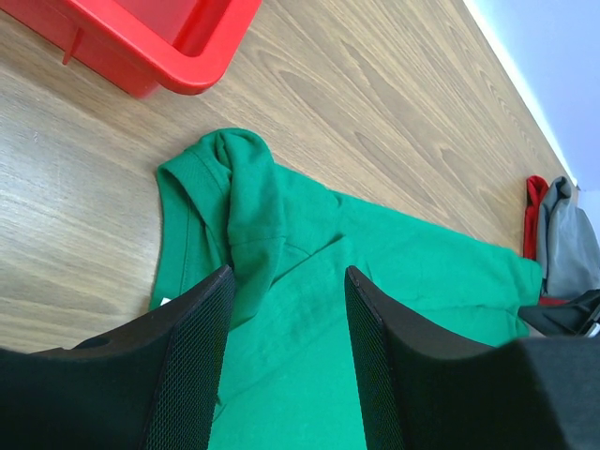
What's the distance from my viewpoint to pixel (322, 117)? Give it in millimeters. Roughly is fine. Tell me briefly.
It's roughly 326 millimeters from the lens.

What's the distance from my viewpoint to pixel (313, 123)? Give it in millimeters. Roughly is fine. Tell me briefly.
It's roughly 320 millimeters from the lens.

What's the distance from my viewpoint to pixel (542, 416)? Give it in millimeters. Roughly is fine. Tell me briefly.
It's roughly 31 millimeters from the lens.

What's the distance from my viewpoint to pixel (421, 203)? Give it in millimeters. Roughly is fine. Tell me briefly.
It's roughly 421 millimeters from the lens.

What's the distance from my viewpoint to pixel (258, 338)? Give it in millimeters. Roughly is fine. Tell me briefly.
It's roughly 250 millimeters from the lens.

